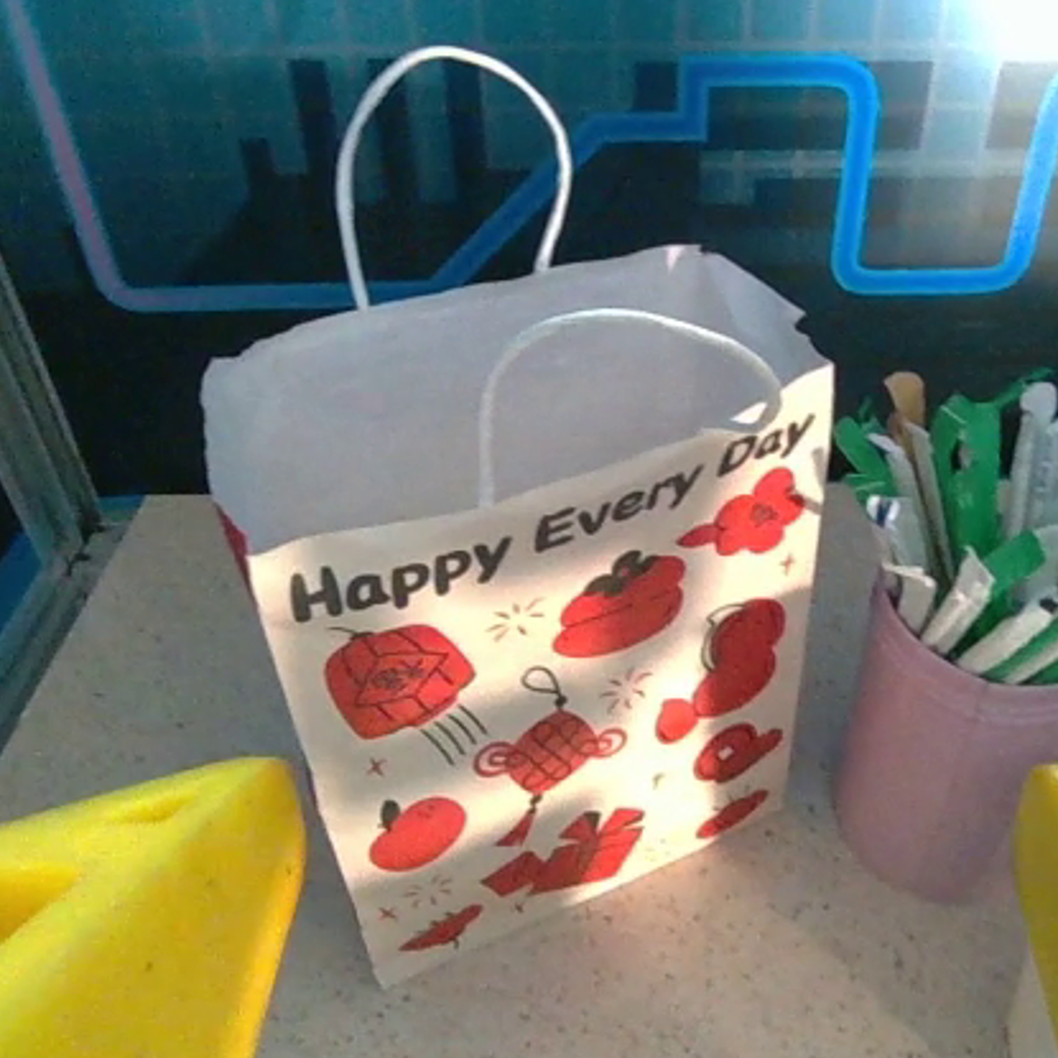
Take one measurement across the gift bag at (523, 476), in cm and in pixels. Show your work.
True size ≈ 20.0 cm
Edges: (249, 569), (829, 374)
Size in pixels = √((829 - 249)² + (569 - 374)²) = 612 px
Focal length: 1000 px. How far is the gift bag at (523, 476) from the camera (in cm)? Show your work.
Distance = focal length × true size / size in pixels = 1000 × 20.0 / 612 = 32.7 cm
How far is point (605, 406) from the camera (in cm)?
45.1
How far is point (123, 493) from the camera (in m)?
0.726
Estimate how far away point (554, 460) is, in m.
0.445
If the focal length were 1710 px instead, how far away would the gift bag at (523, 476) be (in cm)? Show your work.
Distance = focal length × true size / size in pixels = 1710 × 20.0 / 612 = 55.9 cm
